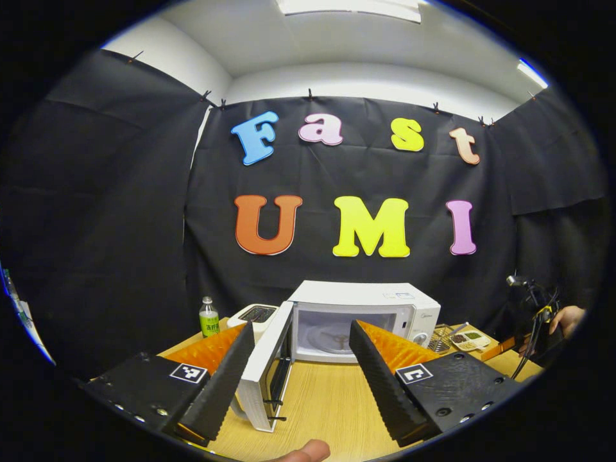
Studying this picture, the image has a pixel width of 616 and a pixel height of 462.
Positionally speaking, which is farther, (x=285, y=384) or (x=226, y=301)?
(x=226, y=301)

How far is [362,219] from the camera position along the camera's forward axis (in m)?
0.854

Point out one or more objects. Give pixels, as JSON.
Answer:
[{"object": "open door", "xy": [265, 379]}]

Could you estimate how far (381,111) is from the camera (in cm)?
89.6

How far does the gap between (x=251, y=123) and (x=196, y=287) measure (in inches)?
39.67

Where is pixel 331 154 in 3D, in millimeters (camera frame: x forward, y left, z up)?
(891, -109, 406)

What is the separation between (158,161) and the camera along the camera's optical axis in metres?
0.687

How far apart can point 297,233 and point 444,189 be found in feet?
2.440

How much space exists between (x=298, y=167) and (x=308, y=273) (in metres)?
0.539

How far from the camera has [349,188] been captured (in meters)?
0.875

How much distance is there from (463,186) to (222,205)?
1.188 m

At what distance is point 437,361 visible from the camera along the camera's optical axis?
0.062 meters

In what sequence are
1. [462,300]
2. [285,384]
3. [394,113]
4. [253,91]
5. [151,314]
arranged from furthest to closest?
[253,91]
[394,113]
[462,300]
[151,314]
[285,384]

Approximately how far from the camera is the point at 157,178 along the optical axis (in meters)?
0.698

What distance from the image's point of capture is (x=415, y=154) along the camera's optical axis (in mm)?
854

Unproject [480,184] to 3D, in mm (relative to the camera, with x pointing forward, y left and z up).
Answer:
(767, -902, 282)

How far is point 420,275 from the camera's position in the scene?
77.5 centimetres

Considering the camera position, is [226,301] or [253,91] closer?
[226,301]
